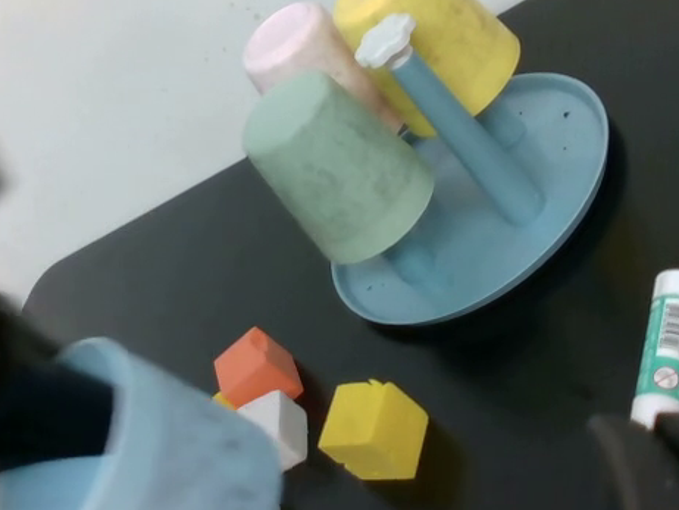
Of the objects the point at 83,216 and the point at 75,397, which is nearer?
the point at 75,397

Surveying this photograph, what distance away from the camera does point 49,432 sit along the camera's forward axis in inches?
11.94

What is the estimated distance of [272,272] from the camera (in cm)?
57.2

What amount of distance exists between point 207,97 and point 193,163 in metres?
0.074

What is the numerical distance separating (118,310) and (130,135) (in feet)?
0.484

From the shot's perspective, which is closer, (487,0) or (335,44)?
(335,44)

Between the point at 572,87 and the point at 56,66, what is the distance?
39.8cm

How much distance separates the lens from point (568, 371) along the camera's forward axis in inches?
15.08

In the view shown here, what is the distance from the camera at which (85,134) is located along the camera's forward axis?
72.5 centimetres

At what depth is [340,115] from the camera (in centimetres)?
38.7

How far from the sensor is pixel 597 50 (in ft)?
1.638

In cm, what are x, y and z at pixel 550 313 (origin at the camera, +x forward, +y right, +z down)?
(40.7, 9.4, 2.6)

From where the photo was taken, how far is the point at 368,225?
40.7cm

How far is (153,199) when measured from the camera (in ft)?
2.543

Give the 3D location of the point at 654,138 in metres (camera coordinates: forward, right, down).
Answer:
(0.433, 0.148, -0.055)

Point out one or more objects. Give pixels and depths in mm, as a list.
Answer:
- glue stick (667, 349): 336 mm

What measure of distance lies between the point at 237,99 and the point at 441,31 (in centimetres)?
30.3

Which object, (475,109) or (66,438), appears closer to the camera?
(66,438)
